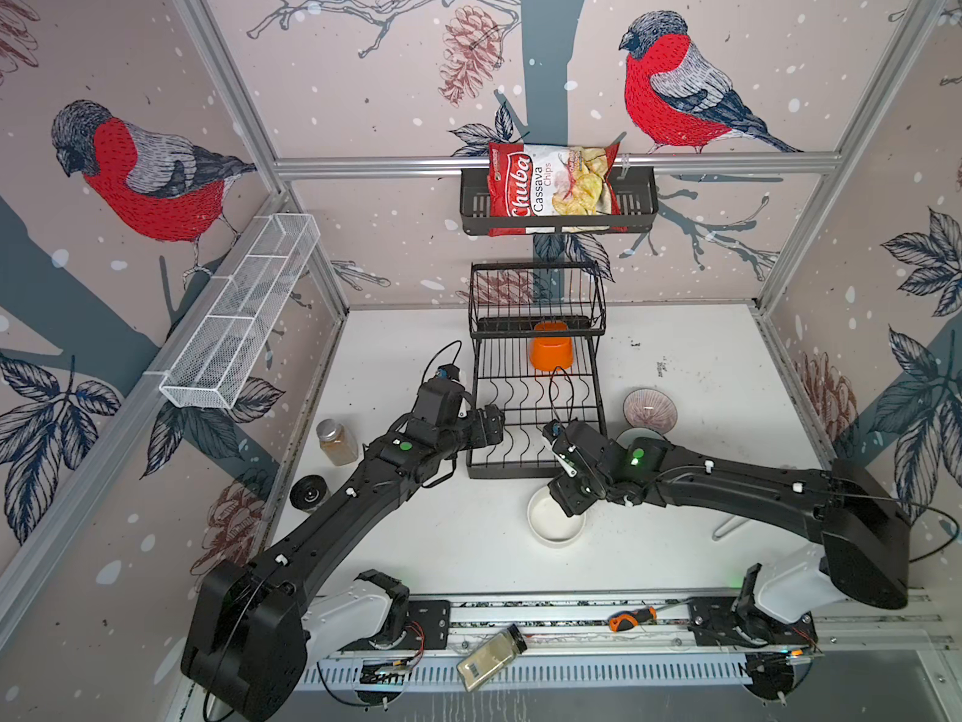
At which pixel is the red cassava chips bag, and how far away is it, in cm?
(534, 189), 88.8 cm
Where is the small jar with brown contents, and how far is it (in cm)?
(334, 440), 87.2 cm
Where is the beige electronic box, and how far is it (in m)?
(478, 667), 0.676 m
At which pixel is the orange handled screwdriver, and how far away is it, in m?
(627, 620), 0.735 m
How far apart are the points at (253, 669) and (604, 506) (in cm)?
62.7
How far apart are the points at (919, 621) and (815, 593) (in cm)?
43.3
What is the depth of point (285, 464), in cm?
99.2
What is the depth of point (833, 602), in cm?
53.2
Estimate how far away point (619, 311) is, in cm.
122.6
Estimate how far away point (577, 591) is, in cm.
79.8
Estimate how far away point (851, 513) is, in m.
0.487
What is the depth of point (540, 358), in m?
1.055
